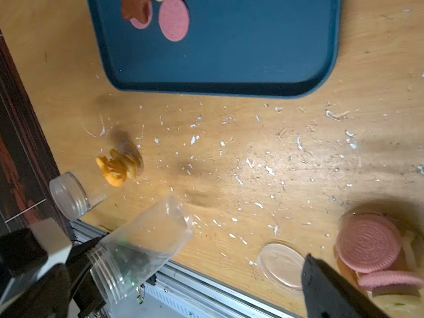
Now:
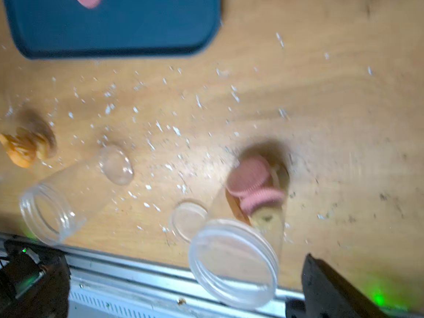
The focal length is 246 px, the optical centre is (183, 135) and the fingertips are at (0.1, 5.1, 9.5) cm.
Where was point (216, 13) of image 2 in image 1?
[330, 49]
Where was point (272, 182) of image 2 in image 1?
[406, 259]
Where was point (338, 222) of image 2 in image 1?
out of view
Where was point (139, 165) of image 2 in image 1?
[225, 197]
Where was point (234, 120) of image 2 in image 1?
[348, 169]
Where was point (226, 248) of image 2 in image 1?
out of view
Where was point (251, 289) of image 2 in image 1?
out of view
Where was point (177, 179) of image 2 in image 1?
[268, 219]
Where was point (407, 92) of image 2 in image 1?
out of view
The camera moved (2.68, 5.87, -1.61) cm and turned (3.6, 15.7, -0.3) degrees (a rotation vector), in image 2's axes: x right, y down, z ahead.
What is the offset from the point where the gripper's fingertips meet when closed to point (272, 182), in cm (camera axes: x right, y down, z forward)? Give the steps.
In image 1: (406, 259)
Lens distortion: small
Without the rotation = (406, 259) rotated by (-3.6, -15.7, 0.3) degrees = (310, 256)
Parallax in y = 256 - 182 = 74 px
Pixels from centre = 256 - 135 = 121 px
Depth = (focal length * move down - pixels from centre * move ahead) / parallax = (246 * 5.87 - 121 * (-1.61)) / 74 = (1444.02 - (-194.81)) / 74 = 1638.83 / 74 = 22.1 cm
Right of the camera ~ 8.1 cm
Down from the camera ~ 4.0 cm
From the fingertips = (right, down, depth) - fingertips = (8.1, 4.0, 22.1) - (0.1, 5.1, 9.5) = (8.0, -1.1, 12.6) cm
Is that point where the fingertips would close? no
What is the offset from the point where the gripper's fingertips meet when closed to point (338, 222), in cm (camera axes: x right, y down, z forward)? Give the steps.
In image 1: out of view, so can't triangulate
Estimated depth ~ 25.0 cm
Right of the camera ~ 15.7 cm
Down from the camera ~ 8.3 cm
From the fingertips = (right, down, depth) - fingertips = (15.7, 8.3, 25.0) - (0.1, 5.1, 9.5) = (15.6, 3.2, 15.5) cm
Is that point where the fingertips would close? no
